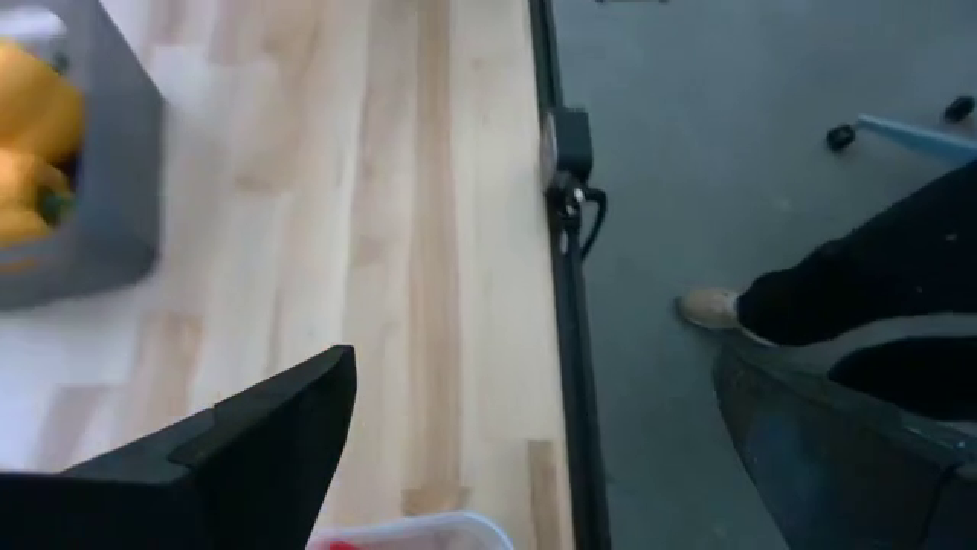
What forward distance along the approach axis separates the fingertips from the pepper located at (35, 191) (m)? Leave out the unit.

0.201

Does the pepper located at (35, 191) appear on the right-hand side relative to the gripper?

No.

